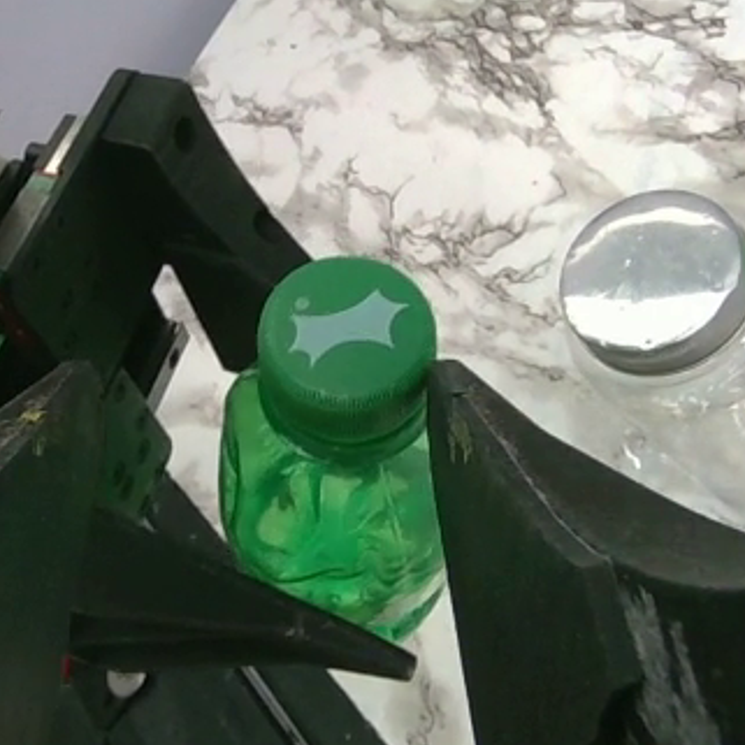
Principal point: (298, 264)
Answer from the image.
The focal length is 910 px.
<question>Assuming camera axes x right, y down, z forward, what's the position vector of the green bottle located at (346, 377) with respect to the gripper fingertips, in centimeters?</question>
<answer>(1.4, -0.2, -0.2)</answer>
